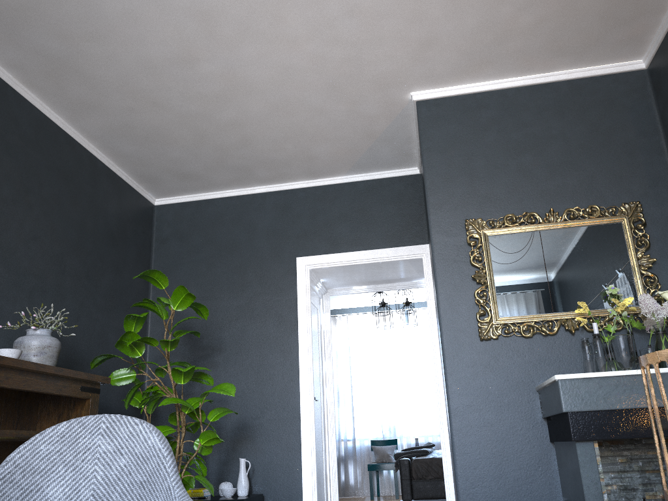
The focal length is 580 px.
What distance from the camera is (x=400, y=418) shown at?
881 cm

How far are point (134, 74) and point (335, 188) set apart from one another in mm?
2053

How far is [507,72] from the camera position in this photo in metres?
3.82

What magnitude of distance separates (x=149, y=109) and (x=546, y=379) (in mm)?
3139

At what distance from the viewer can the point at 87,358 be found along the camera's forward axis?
4.16 metres

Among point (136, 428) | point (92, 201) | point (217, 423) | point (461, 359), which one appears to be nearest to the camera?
point (136, 428)

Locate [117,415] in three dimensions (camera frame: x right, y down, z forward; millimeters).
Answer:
(-628, 451, 1679)

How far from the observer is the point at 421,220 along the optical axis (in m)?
4.94

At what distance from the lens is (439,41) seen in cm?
350

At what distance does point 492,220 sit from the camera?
3.62m

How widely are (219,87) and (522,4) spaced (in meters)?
1.93

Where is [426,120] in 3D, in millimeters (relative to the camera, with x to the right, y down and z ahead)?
(629, -950, 3944)

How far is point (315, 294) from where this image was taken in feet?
18.2

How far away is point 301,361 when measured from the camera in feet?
15.5

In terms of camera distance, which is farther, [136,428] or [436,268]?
[436,268]

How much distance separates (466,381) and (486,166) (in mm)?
1392

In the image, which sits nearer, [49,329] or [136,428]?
[136,428]

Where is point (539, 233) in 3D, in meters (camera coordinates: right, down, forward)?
(1.26, -0.16, 3.55)

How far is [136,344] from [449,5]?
2.80m

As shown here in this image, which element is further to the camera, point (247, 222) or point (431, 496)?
point (431, 496)

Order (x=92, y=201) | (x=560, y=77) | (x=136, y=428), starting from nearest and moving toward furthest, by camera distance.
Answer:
1. (x=136, y=428)
2. (x=560, y=77)
3. (x=92, y=201)

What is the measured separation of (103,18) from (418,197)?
2819 mm

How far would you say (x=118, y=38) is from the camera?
3352 millimetres
